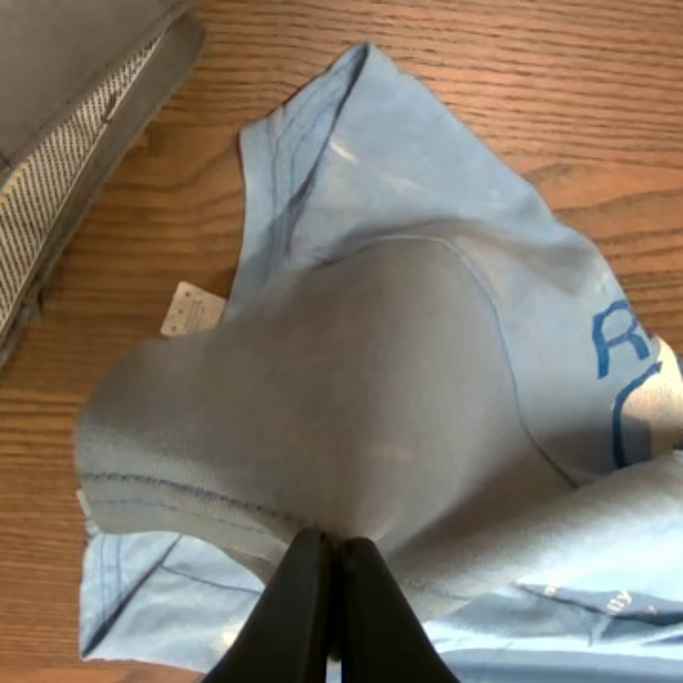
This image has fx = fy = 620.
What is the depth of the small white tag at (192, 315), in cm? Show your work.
True span ≈ 2.1 cm
Edge pixels: (171, 307), (215, 324)
Span in the image = √((215 − 171)² + (324 − 307)²) = 47 px
Depth = focal length × true span ÷ span in the image = 620 × 2.1 ÷ 47 = 27.7 cm
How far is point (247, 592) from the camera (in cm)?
32.2
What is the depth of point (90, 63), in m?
0.192
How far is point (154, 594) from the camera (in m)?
0.320
